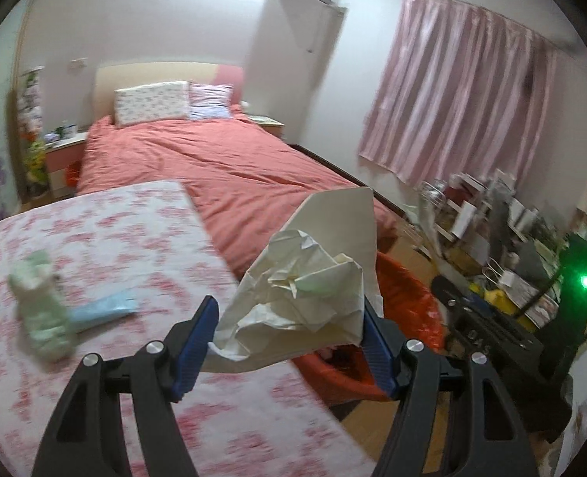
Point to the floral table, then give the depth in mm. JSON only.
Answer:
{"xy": [140, 244], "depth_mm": 294}

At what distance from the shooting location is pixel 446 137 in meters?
1.808

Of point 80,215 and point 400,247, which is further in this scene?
point 400,247

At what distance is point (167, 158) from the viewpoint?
113.0 cm

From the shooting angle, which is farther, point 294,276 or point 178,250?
point 178,250

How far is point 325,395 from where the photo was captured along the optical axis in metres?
0.237

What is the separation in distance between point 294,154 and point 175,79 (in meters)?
1.374

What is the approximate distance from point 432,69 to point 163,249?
8.664 feet

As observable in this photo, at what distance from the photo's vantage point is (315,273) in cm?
9.3

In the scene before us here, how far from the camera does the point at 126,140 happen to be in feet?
3.980

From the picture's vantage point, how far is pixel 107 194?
0.356 meters

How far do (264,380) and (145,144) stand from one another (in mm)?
1562

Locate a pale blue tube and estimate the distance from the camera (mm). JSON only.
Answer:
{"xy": [105, 310], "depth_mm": 190}

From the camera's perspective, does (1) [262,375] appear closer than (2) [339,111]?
Yes

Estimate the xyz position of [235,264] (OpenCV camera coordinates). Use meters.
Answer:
(-0.172, 0.078, 0.698)

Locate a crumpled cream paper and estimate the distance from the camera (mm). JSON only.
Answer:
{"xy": [307, 287], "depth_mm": 92}

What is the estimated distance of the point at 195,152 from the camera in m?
1.281

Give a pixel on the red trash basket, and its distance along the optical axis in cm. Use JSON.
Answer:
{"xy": [412, 299], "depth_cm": 37.9}

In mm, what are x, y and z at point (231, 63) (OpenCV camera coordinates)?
(-621, -1825, 1940)

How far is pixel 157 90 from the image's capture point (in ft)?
4.951

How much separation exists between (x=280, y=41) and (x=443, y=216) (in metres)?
2.535

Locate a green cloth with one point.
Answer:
(42, 314)
